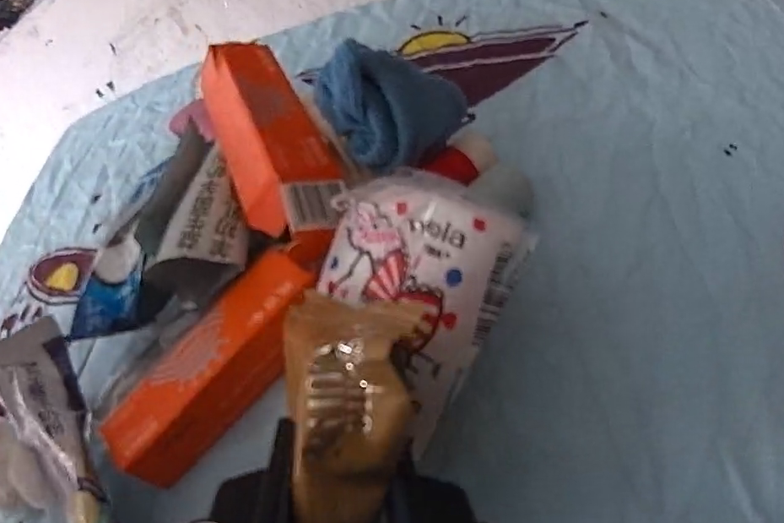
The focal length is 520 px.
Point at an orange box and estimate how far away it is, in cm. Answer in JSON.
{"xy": [213, 373], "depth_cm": 16.2}
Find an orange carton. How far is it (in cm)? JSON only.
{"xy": [284, 167], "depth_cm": 16.4}
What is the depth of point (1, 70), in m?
1.05
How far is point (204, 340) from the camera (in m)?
0.17
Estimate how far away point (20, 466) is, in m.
0.18
